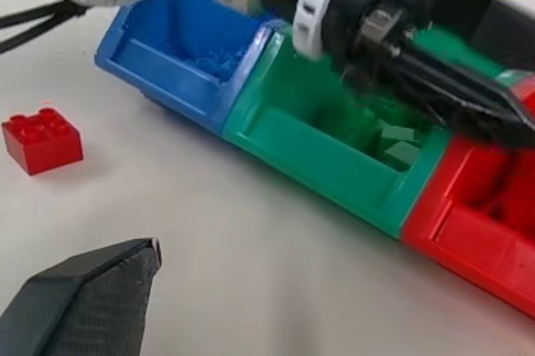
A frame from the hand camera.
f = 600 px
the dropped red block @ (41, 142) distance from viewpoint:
32.4 centimetres
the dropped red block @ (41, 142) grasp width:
4.0 centimetres
